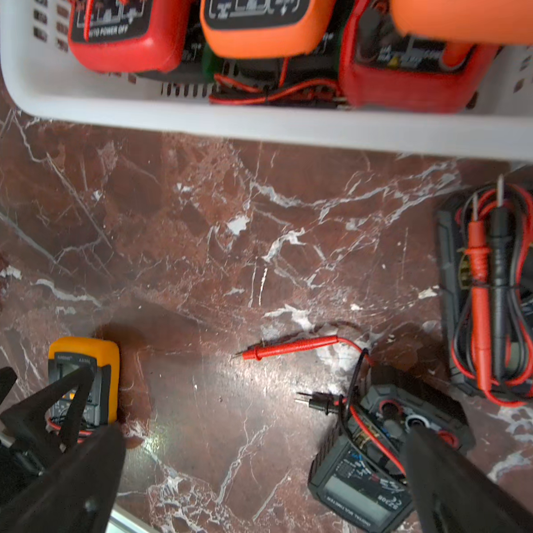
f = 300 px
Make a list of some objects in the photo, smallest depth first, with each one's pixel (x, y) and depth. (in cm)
- black test probe: [499, 240], 15.2 cm
- red multimeter: [379, 65], 15.6 cm
- red test probe: [477, 251], 16.2 cm
- orange multimeter: [235, 29], 16.7 cm
- black digital multimeter: [395, 402], 18.3 cm
- red multimeter: [131, 36], 18.5 cm

